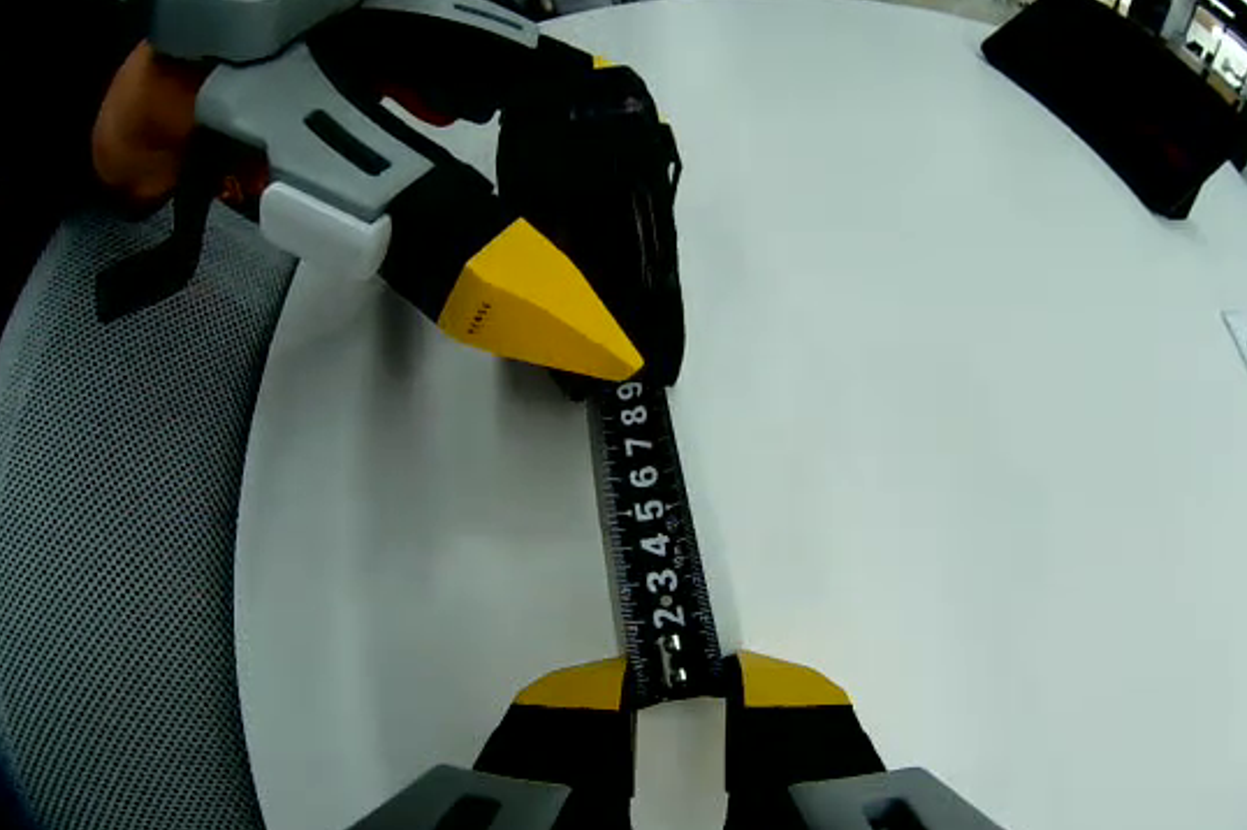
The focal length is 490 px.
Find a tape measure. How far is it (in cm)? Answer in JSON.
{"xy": [673, 657], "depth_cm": 10.7}
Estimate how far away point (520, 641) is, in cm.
13.3
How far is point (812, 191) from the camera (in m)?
0.200
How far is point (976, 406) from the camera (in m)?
0.154
